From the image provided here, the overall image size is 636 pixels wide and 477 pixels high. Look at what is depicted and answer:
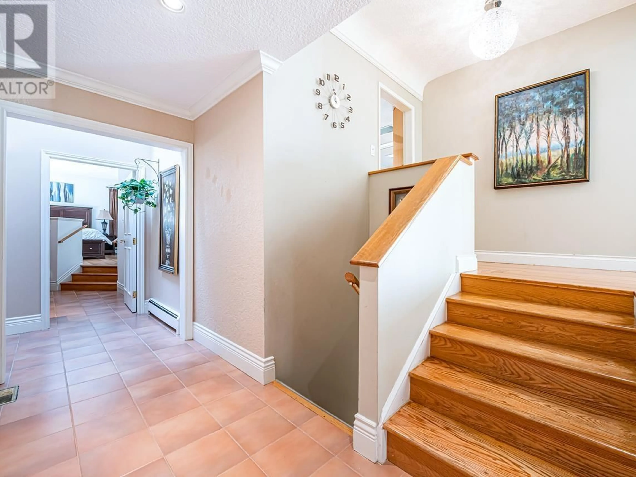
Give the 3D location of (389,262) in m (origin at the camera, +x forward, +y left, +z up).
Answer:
(1.46, -0.38, -0.13)

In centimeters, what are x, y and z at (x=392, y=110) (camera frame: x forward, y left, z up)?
(470, -126, 215)

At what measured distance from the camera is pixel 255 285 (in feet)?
7.51

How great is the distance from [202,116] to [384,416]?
304cm

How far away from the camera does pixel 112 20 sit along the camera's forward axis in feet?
5.83

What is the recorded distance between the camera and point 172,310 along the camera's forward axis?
11.5ft

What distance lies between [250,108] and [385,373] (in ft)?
7.04

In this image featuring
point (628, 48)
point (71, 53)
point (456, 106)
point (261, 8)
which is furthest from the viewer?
point (456, 106)

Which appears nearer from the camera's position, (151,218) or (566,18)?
(566,18)

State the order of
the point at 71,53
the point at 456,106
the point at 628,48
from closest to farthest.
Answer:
the point at 71,53, the point at 628,48, the point at 456,106

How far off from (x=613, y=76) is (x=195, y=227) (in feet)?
14.9

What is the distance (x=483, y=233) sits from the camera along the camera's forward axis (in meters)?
3.60

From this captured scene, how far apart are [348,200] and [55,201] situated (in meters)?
9.29

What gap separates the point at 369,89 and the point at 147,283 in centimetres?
396

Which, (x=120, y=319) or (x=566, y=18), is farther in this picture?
(x=120, y=319)

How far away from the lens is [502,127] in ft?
11.2

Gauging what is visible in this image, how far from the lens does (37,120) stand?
237 cm

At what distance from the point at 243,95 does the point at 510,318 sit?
2.57 meters

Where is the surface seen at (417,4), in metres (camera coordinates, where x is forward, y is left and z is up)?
(2.76, -0.99, 2.31)

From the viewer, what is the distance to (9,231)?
330 cm

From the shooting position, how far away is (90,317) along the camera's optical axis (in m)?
3.94

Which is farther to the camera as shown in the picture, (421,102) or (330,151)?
(421,102)

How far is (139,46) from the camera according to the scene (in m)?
2.02
